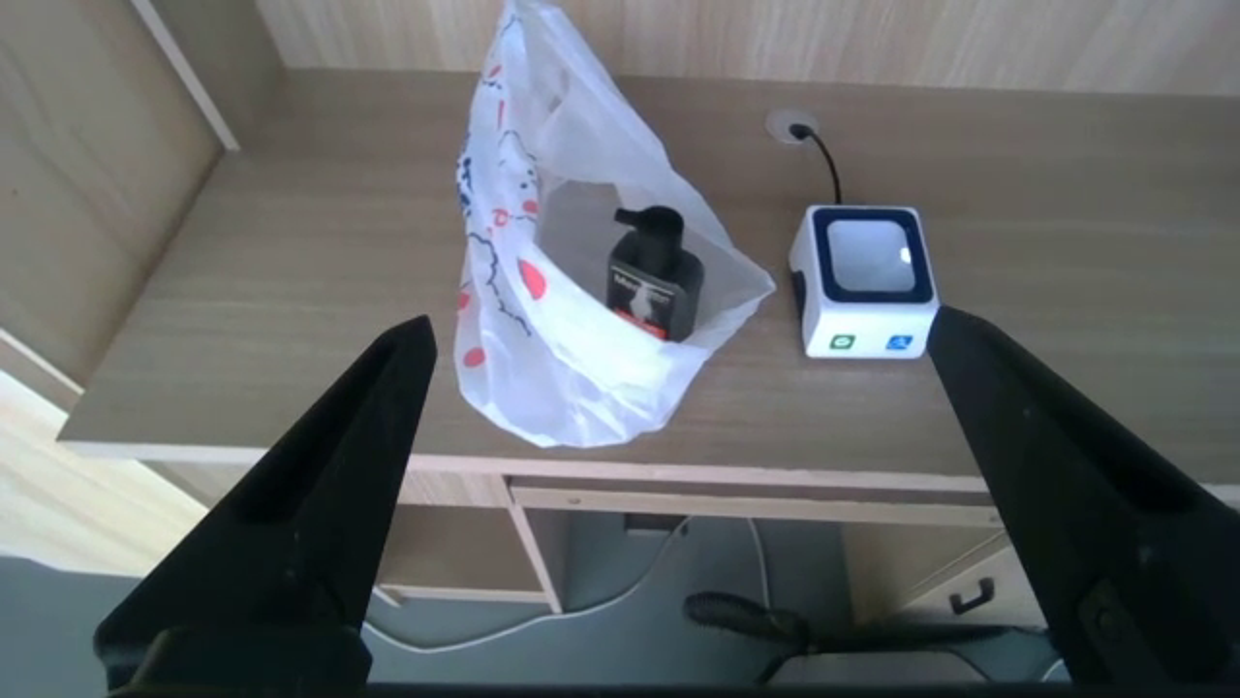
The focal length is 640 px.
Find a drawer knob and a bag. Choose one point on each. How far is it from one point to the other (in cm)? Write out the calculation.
Drawer knob: pixel (961, 607), depth ≈ 83.0 cm
Bag: pixel (566, 375), depth ≈ 44.3 cm
Gap across the image ≈ 57.7 cm
Depth gap = 83.0 - 44.3 = 38.7 cm
Distance = √(gap across the image² + depth gap²) = √(57.7² + 38.7²) = 69.5 cm
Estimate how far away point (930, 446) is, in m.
0.482
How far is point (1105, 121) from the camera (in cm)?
70.3
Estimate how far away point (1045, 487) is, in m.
0.092
